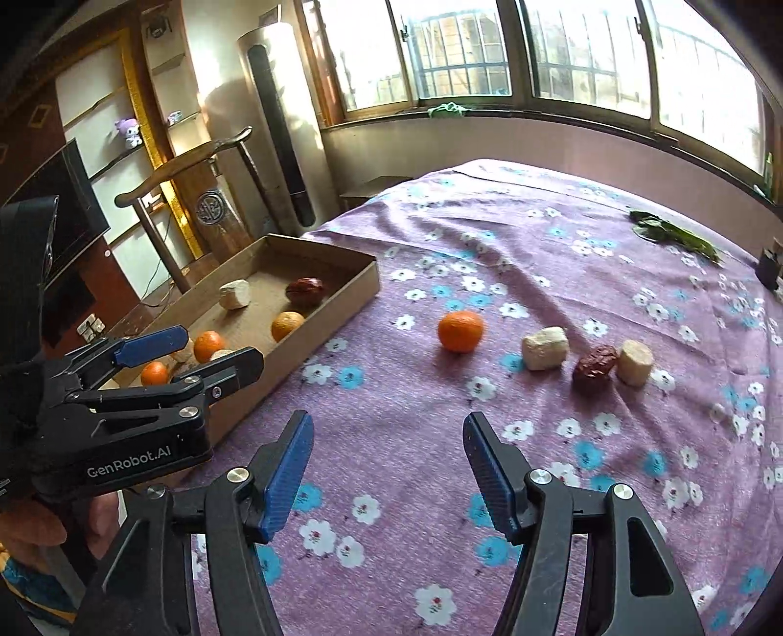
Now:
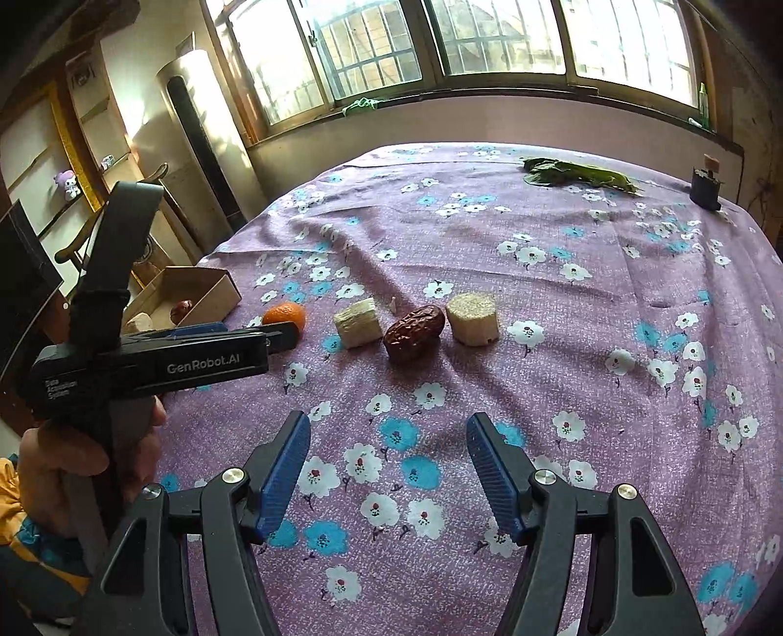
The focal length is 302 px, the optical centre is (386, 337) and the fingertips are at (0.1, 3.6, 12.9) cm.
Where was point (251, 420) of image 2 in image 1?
[433, 432]
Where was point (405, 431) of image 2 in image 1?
[592, 453]
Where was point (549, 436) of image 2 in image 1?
[681, 463]
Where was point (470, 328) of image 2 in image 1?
[638, 371]
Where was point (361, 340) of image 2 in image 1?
[546, 365]
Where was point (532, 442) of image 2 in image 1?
[671, 467]
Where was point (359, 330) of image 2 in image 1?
[551, 356]
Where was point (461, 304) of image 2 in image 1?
[632, 350]
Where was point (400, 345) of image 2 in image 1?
[593, 378]
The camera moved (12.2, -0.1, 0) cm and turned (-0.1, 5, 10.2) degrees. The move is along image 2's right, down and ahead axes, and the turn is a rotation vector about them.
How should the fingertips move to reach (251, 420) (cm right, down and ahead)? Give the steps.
In image 1: (433, 432)
Lens distortion: too large to triangulate
Estimated depth: about 19.7 cm
Right of the camera: about -9.8 cm
Down from the camera: about 6.0 cm
From the fingertips = (right, down, depth) - fingertips = (-9.8, 6.0, 19.7) - (0.1, 3.6, 12.9) = (-9.9, 2.4, 6.8) cm
Between the fingers? no
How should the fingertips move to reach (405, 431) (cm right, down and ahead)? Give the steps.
In image 1: (592, 453)
Lens distortion: too large to triangulate
Estimated depth: about 16.5 cm
Right of the camera: about 1.1 cm
Down from the camera: about 5.3 cm
From the fingertips = (right, down, depth) - fingertips = (1.1, 5.3, 16.5) - (0.1, 3.6, 12.9) = (1.0, 1.7, 3.6) cm
Between the fingers? no
